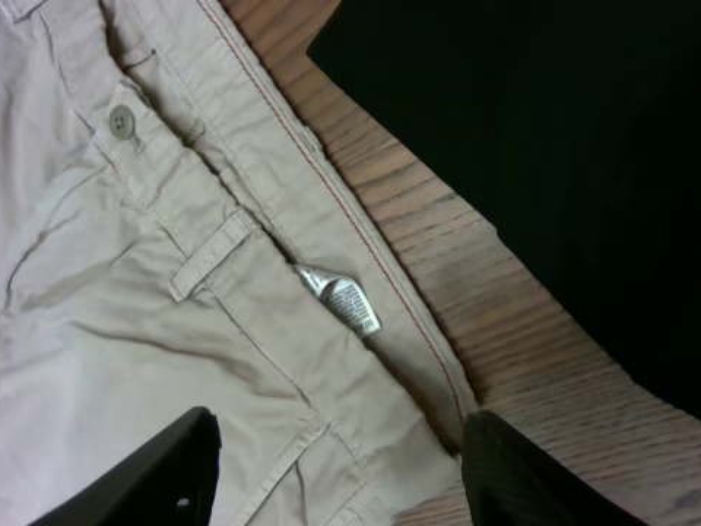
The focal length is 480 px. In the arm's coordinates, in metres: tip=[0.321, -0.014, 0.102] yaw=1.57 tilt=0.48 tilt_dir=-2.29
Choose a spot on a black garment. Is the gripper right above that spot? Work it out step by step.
Black garment: pixel (603, 116)
Spot straight below the gripper: (437, 314)
Gap right in the picture ≈ 0.056 m
Gap up in the picture ≈ 0.075 m
Picture right, in the arm's axes = (cos(yaw), sin(yaw)) = (cos(1.57), sin(1.57)) = (0.001, 1.000)
Picture up, in the arm's axes = (-sin(yaw), cos(yaw)) = (-1.000, 0.001)
Move = gap right × picture right + gap up × picture up = 0.056 × (0.001, 1.000) + 0.075 × (-1.000, 0.001) = (-0.075, 0.056) m
Goal = tip + move = (0.321, -0.014) + (-0.075, 0.056) = (0.246, 0.042) m
Length of the move = √((-0.075)² + 0.056²) = 0.094 m
Lined up (within 0.02 m)? 0.094 ≥ 0.02, so no
